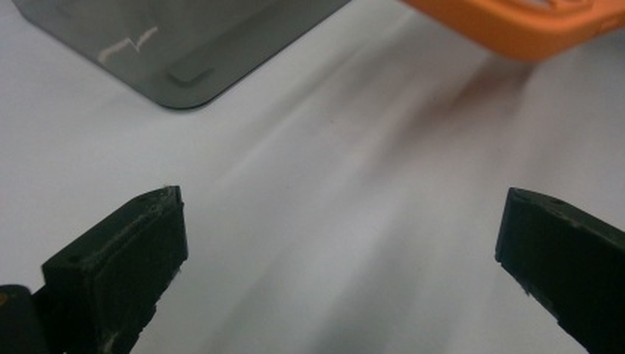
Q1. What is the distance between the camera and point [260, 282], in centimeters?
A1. About 13.3 cm from the camera.

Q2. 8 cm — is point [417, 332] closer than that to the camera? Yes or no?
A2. no

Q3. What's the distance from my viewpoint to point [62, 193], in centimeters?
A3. I'd say 14.6 cm.

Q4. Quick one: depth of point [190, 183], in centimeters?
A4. Roughly 15.6 cm from the viewpoint.

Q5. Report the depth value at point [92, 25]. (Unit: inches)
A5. Depth: 6.5 in.

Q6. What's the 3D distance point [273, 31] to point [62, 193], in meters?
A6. Roughly 0.166 m.

